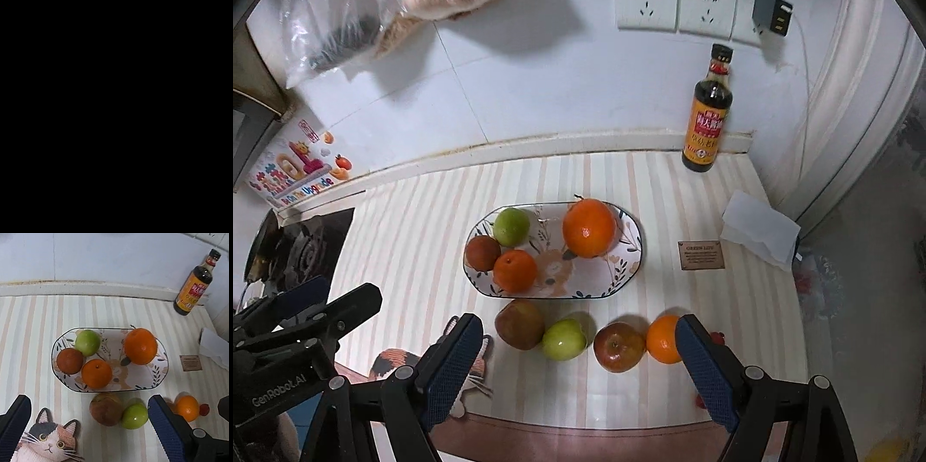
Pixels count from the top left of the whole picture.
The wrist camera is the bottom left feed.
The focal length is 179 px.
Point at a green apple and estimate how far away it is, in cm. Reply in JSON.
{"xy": [87, 342], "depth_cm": 37.1}
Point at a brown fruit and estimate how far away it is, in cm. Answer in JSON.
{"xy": [70, 360], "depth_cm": 34.7}
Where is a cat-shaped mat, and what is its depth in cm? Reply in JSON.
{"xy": [43, 452], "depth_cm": 30.6}
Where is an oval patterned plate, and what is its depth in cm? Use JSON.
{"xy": [159, 374], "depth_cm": 39.2}
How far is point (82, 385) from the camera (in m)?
0.371
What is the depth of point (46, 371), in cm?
39.0
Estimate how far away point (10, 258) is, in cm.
38.1
